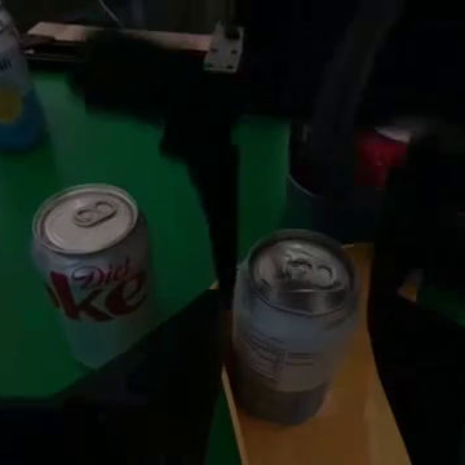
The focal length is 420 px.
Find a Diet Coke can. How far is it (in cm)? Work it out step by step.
Location: (89, 278)
Edges: (48, 292), (150, 248)
Size in pixels = sqrt((150 - 48)^2 + (292 - 248)^2) = 111 px
True size: about 5.8 cm
Distance from the camera = focal length * true size / size in pixels = 420 * 5.8 / 111 = 21.9 cm
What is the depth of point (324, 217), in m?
0.33
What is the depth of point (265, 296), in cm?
19.0
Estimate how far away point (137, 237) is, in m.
0.22
